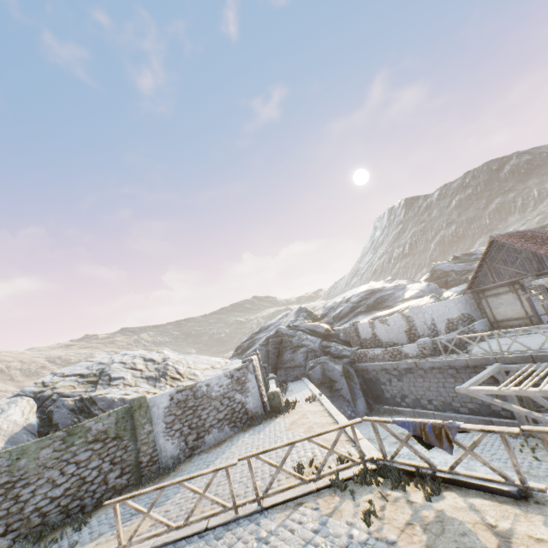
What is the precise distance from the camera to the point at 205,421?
13141mm

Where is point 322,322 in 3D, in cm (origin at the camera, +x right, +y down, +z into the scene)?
(565, 565, 3198)

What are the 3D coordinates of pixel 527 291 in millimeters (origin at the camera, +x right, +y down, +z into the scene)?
(15520, 1073, 16750)

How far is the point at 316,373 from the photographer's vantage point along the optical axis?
21.5m

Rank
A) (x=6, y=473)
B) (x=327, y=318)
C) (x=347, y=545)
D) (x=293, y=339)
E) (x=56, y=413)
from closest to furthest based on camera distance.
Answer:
(x=347, y=545), (x=6, y=473), (x=56, y=413), (x=293, y=339), (x=327, y=318)

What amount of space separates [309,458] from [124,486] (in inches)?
299

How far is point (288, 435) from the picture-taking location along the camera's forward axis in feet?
37.1

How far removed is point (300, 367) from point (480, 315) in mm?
13840

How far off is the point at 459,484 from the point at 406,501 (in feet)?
3.76

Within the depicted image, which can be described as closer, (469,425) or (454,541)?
(454,541)

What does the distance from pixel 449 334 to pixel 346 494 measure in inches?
581

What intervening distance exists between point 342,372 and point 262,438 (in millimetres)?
11002

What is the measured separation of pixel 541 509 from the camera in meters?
4.61

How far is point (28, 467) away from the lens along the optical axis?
30.9 feet

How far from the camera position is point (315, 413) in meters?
13.1

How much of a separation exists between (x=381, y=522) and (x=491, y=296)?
18.4 m

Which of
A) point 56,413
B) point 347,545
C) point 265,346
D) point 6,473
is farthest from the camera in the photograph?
point 265,346

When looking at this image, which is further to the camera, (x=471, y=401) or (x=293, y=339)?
(x=293, y=339)

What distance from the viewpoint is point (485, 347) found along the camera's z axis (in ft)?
51.3

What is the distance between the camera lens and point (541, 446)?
1116cm

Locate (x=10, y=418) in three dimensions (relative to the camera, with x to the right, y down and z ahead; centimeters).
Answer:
(-1163, 637, 1210)

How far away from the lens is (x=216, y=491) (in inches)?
333

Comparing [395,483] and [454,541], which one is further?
[395,483]
